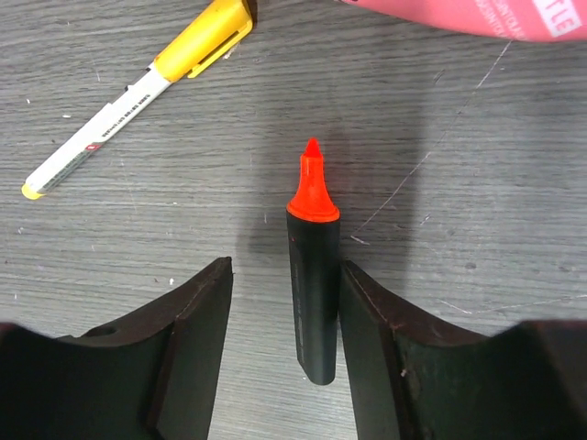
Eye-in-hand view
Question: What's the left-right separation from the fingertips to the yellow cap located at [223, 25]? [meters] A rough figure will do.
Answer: 0.02m left or so.

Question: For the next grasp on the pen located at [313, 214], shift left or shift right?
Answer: Right, no doubt.

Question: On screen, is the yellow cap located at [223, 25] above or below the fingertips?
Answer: In the photo, the yellow cap located at [223, 25] is above the fingertips.

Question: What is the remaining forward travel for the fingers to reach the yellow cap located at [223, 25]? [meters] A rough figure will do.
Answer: Roughly 0.05m ahead of the tips.

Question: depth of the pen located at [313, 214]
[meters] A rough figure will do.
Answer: That's 0.12m.

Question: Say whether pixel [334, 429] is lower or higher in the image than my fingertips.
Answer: In the image, pixel [334, 429] appears lower than the fingertips.

